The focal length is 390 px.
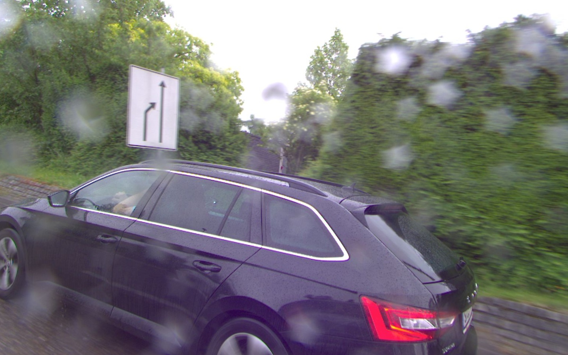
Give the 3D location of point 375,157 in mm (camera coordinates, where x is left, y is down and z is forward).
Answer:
(-1418, -296, 6012)

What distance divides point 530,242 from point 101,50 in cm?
1258

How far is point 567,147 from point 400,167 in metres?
2.10

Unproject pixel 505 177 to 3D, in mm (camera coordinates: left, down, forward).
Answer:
(-2947, -3, 5177)

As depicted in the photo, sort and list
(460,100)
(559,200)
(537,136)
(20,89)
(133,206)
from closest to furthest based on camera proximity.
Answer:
(133,206), (559,200), (537,136), (460,100), (20,89)

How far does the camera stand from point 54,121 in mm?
12007

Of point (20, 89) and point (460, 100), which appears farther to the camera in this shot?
point (20, 89)

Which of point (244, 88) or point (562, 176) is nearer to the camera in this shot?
point (562, 176)

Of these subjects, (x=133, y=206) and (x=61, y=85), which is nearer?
(x=133, y=206)

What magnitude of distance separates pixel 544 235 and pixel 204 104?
9215mm

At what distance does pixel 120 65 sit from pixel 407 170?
9.10 metres

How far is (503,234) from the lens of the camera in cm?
507

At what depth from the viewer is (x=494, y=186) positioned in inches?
205

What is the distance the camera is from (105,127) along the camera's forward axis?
10.6m

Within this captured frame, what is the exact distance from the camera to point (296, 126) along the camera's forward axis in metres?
13.9

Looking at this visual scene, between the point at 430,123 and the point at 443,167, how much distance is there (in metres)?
0.69

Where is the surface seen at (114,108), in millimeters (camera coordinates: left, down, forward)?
(4601, -1811, 10683)

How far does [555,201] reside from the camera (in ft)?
16.0

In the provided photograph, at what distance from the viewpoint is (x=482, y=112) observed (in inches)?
222

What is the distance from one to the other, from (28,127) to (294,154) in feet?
35.5

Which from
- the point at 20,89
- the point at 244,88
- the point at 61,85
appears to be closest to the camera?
the point at 61,85

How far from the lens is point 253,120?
40.0ft

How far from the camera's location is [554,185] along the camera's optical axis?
487 cm
